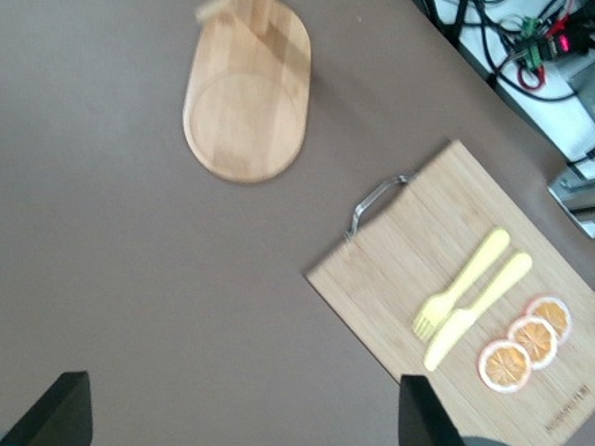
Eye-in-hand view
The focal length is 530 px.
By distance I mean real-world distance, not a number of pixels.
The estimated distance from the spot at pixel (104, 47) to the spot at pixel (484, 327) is 53 cm.
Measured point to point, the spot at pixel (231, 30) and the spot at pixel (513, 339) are 47 cm apart.
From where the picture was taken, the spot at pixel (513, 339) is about 59 cm away.
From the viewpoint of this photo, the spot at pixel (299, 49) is 60 cm away.
